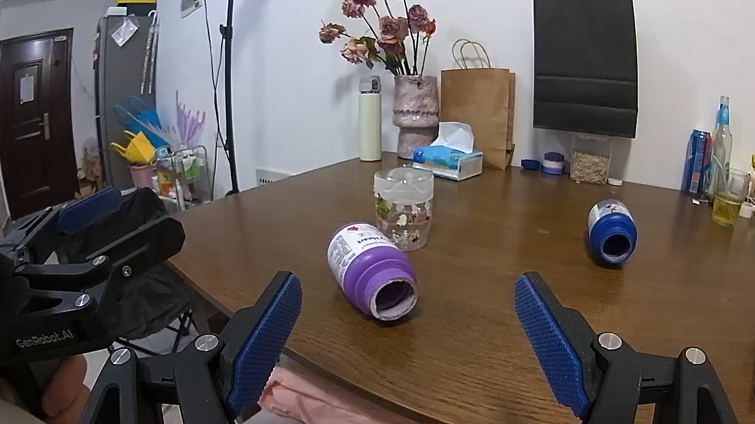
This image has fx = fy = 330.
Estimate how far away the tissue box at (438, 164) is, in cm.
77.5
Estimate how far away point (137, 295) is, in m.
0.736
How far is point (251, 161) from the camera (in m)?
1.535
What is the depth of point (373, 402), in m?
0.194
